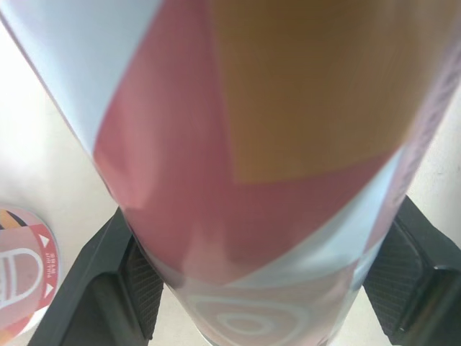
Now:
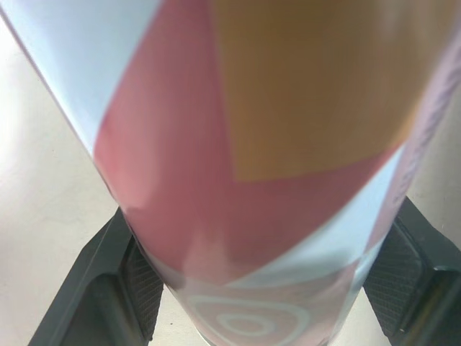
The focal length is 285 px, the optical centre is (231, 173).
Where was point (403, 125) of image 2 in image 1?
moved
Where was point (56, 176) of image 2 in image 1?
hidden
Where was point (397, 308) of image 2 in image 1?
on the gripper
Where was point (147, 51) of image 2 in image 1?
moved
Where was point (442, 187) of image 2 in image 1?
out of view
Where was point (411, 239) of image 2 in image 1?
on the gripper
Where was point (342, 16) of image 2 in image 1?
out of view
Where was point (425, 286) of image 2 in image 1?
on the gripper
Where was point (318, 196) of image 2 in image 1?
moved
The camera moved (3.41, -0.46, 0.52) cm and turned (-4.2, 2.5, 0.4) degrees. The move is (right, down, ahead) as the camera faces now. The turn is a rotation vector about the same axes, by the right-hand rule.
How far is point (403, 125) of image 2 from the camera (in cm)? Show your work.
In image 1: it moved, so can't triangulate
Depth: about 5.0 cm
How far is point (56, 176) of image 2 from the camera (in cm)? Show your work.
In image 1: hidden, so can't triangulate
Depth: about 13.6 cm
